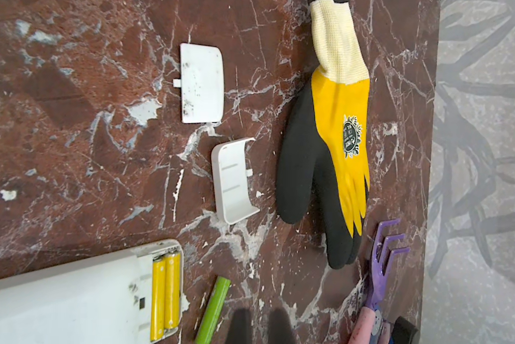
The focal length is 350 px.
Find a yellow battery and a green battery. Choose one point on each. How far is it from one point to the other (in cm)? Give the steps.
Yellow battery: at (171, 315), depth ≈ 21.4 cm
Green battery: at (223, 283), depth ≈ 25.1 cm
Gap across the image ≈ 2.7 cm
Depth gap = 25.1 − 21.4 = 3.7 cm
Total distance = √(gap across the image² + depth gap²) = √(2.7² + 3.7²) = 4.6 cm
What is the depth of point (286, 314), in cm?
32.0
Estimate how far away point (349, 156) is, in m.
0.344
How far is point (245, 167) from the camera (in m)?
0.277
